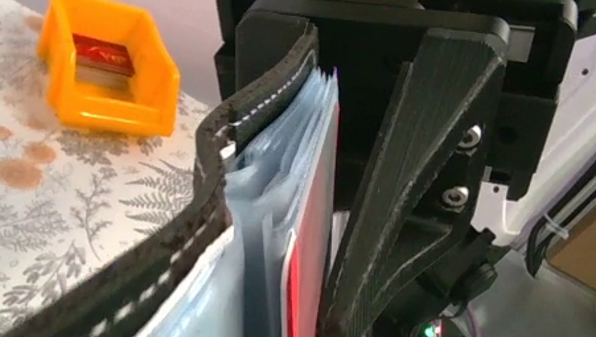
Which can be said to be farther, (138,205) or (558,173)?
(138,205)

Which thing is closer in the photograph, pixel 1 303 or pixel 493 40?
pixel 493 40

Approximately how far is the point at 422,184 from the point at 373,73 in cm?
4.2

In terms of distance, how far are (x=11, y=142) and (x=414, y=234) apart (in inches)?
18.78

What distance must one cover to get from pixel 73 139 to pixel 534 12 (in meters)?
0.511

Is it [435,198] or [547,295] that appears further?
[547,295]

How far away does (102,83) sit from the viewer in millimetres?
674

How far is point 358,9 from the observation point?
15.6 centimetres

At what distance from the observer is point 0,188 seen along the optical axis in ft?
1.566

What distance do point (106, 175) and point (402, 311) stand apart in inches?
12.80

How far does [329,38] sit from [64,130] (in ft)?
1.601

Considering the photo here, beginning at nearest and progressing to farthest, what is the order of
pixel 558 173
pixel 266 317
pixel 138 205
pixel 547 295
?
pixel 266 317
pixel 558 173
pixel 138 205
pixel 547 295

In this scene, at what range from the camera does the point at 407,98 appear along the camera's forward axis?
13.6 centimetres

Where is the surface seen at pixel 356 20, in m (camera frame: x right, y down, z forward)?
(0.015, -0.038, 0.152)

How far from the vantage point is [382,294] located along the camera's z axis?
135 mm

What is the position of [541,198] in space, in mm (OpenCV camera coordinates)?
(212, 27, 505)

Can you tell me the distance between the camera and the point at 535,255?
89.1 centimetres

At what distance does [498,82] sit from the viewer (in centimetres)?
14.3

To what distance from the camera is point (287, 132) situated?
0.383ft

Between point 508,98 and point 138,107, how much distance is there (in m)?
0.486

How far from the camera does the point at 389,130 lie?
13.2 centimetres

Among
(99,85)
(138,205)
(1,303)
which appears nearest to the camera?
(1,303)

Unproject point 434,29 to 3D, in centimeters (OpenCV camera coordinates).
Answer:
(3.3, -3.4, 14.6)
